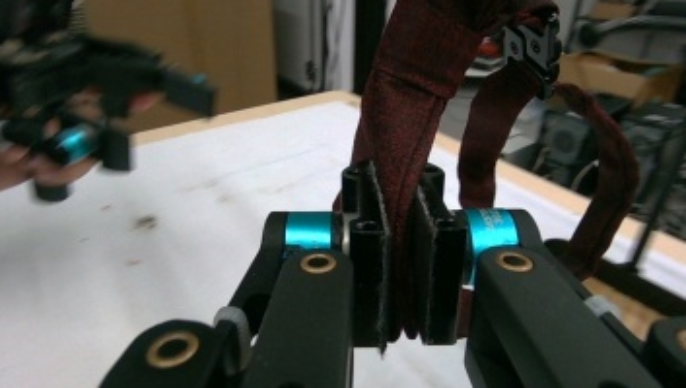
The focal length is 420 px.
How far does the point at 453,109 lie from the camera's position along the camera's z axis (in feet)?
8.19

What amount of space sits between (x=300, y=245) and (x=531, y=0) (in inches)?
3.37

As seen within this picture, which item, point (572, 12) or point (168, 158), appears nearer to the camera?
point (168, 158)

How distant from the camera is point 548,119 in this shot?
1476 mm

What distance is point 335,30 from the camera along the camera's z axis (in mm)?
1313

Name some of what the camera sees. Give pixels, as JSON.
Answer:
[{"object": "dark red fabric bow tie", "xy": [420, 142]}, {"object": "small black clasp", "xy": [531, 51]}]

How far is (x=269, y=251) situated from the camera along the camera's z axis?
82 mm

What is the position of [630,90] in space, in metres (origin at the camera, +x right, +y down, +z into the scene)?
(1.403, -0.508, 2.018)

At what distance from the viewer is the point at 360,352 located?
268 mm

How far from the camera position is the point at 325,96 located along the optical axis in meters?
0.74

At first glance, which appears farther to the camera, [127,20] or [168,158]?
[127,20]

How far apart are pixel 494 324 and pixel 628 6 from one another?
3.03 meters

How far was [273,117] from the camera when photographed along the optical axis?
0.60m

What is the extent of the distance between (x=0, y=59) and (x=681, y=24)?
36.4 cm

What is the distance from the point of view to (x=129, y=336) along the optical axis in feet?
0.91

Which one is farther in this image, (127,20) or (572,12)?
(572,12)

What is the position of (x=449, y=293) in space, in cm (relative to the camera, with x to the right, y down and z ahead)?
(2.1, 2.0, 8.4)

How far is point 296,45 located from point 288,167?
6.327 ft
